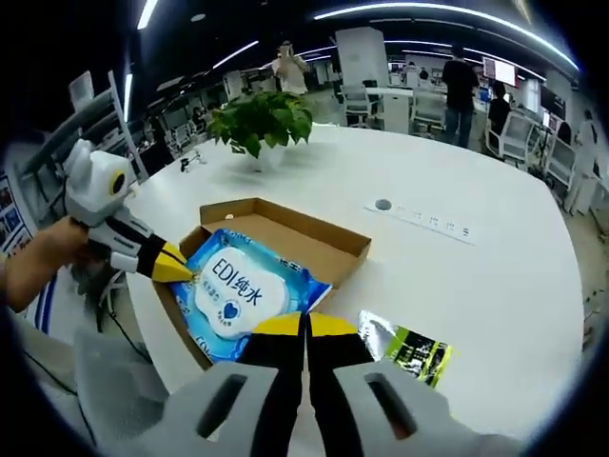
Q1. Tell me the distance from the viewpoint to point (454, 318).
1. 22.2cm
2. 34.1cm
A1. 1.

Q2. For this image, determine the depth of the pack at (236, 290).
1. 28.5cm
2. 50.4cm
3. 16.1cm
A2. 3.

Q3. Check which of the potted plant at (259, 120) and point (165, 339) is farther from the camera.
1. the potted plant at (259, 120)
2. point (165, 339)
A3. 1.

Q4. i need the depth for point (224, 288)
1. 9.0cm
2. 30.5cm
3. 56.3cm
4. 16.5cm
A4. 4.

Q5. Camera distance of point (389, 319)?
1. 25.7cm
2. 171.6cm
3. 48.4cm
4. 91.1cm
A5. 1.

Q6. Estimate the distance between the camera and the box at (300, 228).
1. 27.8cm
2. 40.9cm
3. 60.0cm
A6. 2.

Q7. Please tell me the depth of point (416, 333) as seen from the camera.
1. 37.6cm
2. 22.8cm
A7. 2.

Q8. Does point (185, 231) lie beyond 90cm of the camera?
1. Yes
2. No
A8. 2.

